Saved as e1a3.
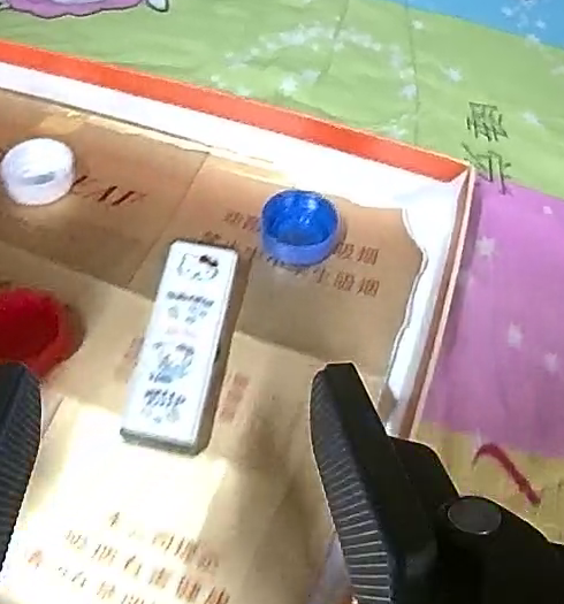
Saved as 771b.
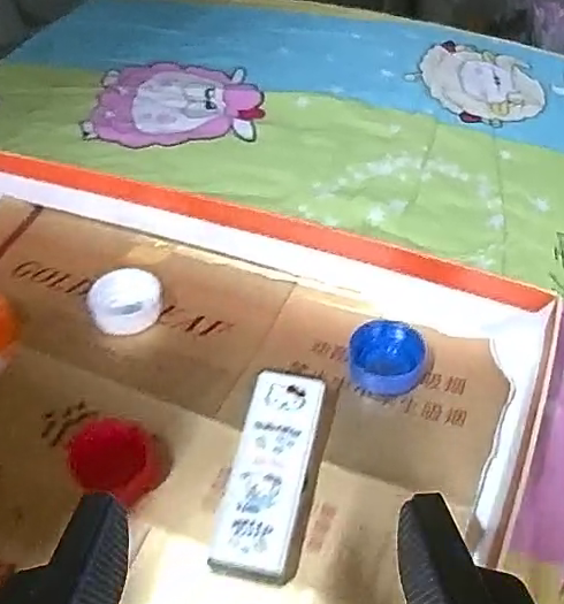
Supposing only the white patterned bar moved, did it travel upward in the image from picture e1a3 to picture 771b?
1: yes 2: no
2
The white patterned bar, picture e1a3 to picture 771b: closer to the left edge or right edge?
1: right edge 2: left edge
1
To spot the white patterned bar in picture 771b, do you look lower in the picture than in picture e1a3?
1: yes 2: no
1
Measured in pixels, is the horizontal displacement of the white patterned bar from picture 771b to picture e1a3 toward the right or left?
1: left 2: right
1
